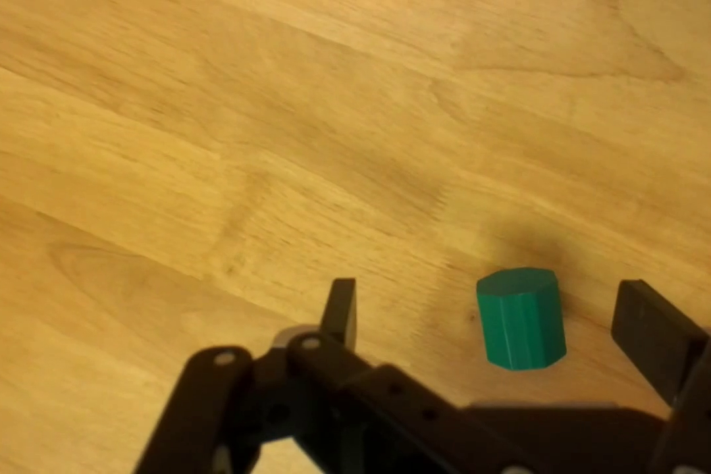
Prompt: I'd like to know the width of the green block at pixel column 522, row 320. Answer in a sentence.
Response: To fit around the green block at pixel column 522, row 320, the fingers should spread 37 millimeters.

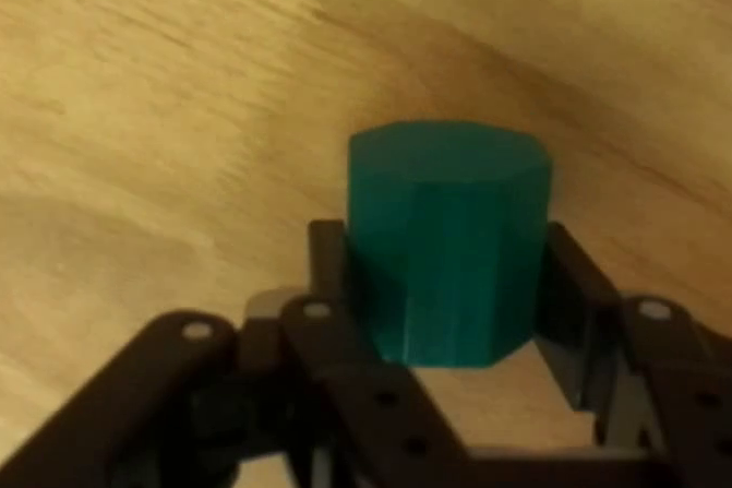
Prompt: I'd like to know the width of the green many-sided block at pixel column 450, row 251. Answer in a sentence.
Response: To fit around the green many-sided block at pixel column 450, row 251, the fingers should spread 37 millimeters.

